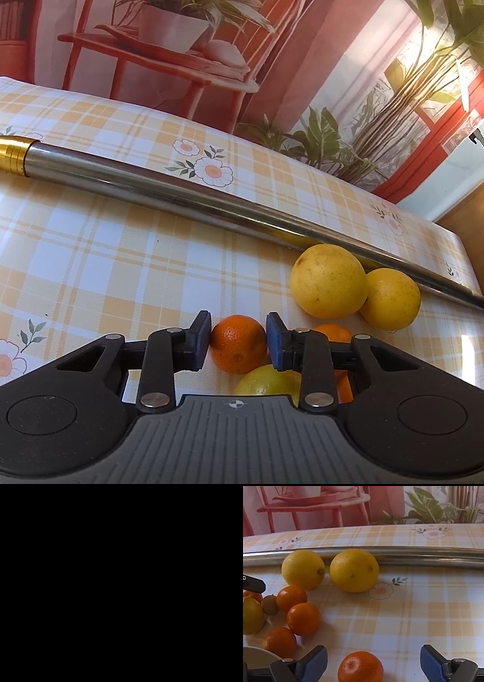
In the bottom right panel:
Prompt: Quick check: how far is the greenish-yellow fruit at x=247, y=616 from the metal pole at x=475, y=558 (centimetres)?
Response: ~29.4 centimetres

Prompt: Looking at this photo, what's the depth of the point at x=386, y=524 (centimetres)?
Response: ~74.1 centimetres

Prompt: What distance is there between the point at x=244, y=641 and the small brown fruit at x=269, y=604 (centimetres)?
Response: ~5.8 centimetres

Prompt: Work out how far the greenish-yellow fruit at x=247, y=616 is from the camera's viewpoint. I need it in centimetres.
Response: ~24.2 centimetres

